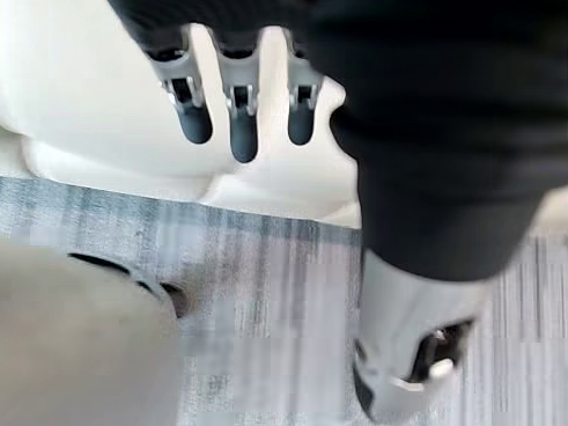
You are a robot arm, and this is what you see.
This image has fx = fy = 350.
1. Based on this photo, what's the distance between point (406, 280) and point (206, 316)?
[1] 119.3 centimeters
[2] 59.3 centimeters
2
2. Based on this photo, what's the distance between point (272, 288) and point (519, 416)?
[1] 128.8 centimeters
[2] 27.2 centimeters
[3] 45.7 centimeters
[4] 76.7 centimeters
4
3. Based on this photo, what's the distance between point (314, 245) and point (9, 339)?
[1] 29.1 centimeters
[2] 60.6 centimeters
2
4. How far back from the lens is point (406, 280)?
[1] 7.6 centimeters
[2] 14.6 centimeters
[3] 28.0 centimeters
1
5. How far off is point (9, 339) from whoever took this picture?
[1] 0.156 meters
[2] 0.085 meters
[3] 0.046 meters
1
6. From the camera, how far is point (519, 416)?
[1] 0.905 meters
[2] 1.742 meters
1
